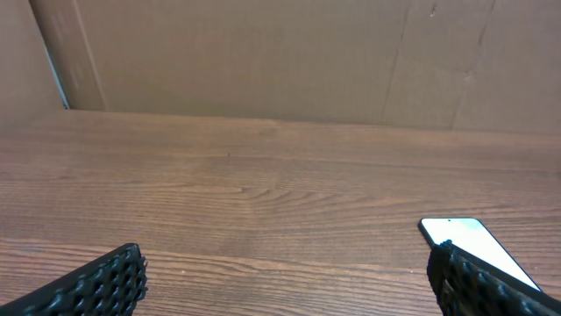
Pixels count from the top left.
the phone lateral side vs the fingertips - Right
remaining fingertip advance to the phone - 0.19 metres
